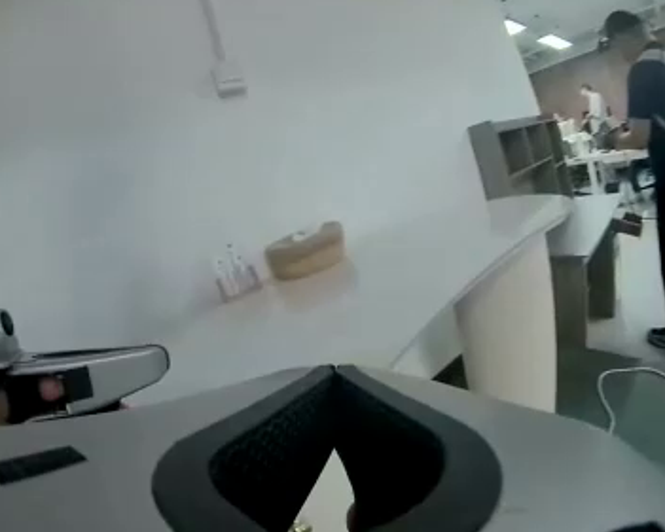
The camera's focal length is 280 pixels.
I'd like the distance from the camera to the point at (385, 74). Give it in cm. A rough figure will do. 89 cm
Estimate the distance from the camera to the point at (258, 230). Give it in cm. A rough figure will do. 75 cm
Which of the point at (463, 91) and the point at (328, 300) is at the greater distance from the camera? the point at (463, 91)
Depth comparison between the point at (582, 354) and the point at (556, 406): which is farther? the point at (582, 354)
